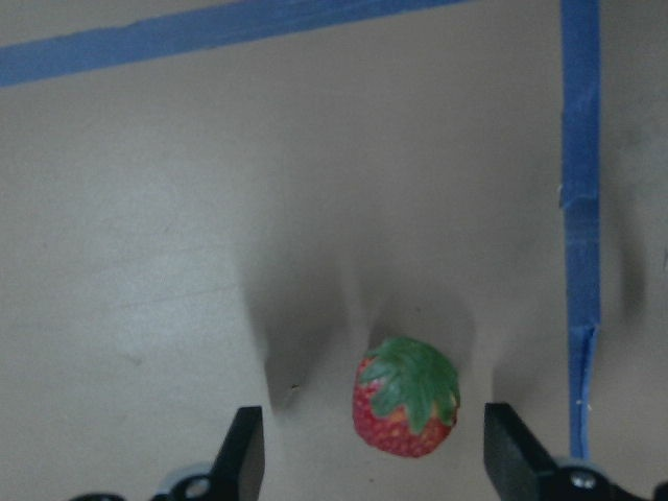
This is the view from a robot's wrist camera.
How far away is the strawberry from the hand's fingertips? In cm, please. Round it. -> 4 cm.
